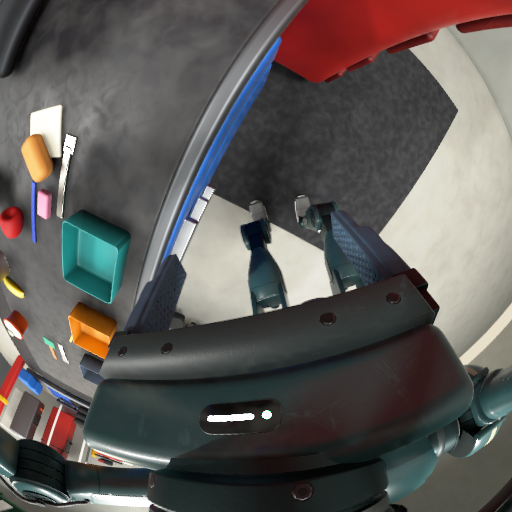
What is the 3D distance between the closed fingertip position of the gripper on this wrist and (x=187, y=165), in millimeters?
169

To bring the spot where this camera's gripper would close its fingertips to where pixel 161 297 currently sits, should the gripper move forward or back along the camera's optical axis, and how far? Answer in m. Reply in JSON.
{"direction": "back", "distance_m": 0.034}

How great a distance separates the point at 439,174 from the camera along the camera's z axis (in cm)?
114.5

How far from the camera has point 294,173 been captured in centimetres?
116.2

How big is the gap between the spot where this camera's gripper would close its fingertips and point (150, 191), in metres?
0.209

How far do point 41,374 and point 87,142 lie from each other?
5.922 m

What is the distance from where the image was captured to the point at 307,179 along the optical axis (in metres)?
1.181

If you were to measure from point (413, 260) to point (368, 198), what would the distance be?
0.787 meters

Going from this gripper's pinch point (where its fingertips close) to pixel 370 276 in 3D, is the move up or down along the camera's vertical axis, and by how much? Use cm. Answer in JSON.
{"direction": "down", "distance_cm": 1.7}

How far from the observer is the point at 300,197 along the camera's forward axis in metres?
1.203

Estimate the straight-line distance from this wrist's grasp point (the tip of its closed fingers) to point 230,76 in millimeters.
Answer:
207

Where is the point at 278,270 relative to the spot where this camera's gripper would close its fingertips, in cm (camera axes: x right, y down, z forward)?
(7.3, 5.4, 54.7)

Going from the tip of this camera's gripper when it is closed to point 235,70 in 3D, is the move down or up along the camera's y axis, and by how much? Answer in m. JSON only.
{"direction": "up", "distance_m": 0.207}

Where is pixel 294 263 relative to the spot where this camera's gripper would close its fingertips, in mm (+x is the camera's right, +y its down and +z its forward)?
(265, 59, 1351)

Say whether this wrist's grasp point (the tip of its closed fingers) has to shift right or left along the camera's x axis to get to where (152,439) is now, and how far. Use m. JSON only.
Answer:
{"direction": "left", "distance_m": 0.024}

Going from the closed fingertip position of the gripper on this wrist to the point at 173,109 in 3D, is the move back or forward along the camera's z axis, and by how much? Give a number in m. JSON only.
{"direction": "forward", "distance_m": 0.069}

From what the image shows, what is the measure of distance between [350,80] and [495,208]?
2001mm

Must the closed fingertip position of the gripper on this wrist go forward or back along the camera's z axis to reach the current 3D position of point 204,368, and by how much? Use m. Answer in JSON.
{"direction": "back", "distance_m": 0.098}

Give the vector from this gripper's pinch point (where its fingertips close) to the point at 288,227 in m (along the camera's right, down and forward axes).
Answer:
(0.200, -0.166, 1.186)

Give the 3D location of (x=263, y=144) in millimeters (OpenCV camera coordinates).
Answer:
(40, -589, 1073)
